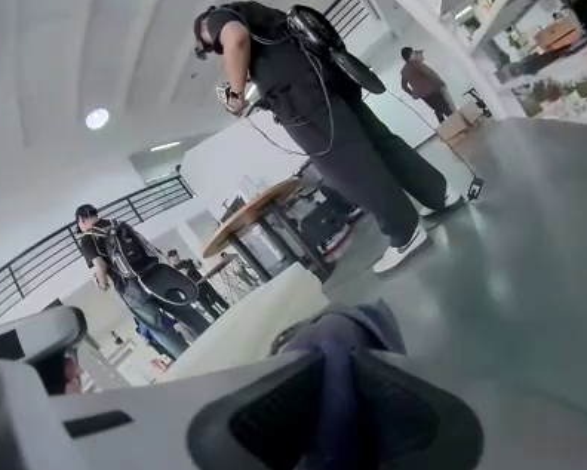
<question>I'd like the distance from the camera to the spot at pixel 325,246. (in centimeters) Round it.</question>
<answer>~229 centimeters</answer>
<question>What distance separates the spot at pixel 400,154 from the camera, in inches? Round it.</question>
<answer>~38 inches</answer>
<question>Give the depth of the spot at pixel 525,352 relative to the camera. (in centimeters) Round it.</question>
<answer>~25 centimeters</answer>
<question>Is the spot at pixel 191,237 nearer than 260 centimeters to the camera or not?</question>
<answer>no</answer>
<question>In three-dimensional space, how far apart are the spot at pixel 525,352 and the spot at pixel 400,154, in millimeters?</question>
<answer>~954 millimeters</answer>
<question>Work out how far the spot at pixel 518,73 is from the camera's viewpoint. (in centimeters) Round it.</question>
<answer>~87 centimeters</answer>
